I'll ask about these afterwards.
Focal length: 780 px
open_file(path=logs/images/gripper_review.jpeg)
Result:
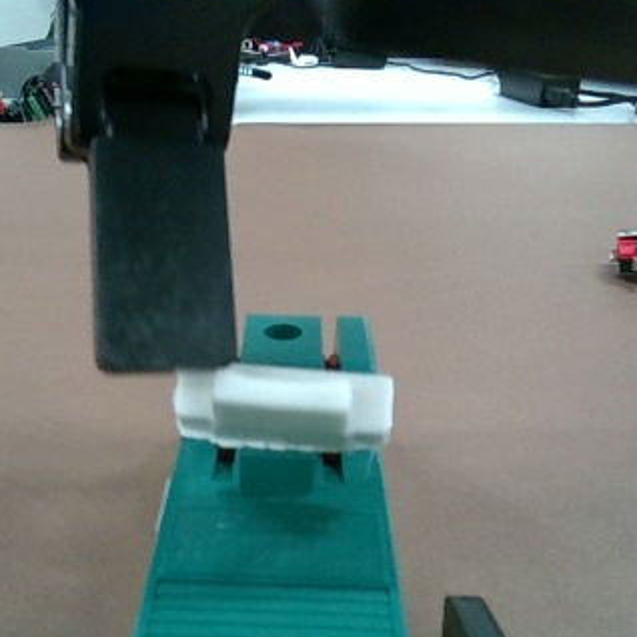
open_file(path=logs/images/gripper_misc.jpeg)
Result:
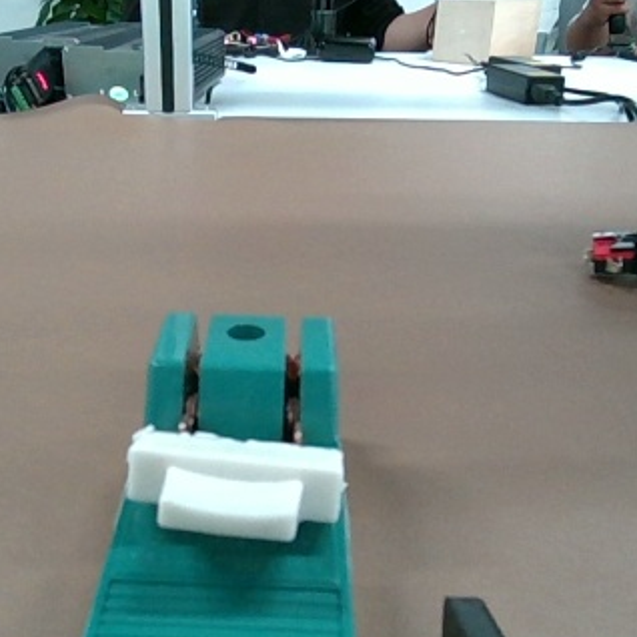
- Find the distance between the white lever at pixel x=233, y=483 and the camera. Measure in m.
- 0.136 meters
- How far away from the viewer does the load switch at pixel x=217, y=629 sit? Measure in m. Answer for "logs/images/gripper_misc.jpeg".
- 0.124 meters
